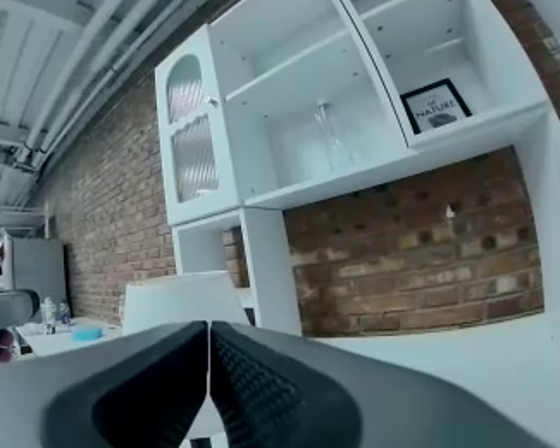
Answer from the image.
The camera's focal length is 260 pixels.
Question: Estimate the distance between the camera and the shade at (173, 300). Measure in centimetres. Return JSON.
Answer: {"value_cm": 27.8}

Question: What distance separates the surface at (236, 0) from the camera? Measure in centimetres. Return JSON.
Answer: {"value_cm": 103.7}

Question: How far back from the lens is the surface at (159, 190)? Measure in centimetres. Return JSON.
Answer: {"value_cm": 131.0}

